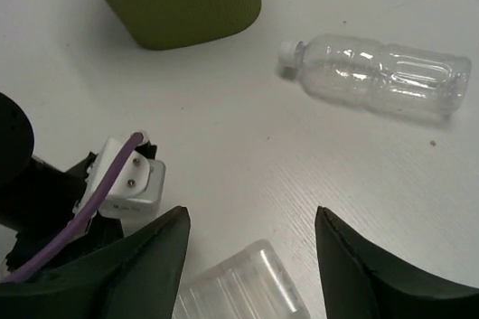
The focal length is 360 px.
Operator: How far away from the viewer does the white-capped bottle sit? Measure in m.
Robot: Roughly 0.414 m from the viewpoint.
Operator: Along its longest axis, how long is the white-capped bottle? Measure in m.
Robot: I make the white-capped bottle about 0.208 m.
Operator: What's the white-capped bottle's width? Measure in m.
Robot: I'd say 0.073 m.
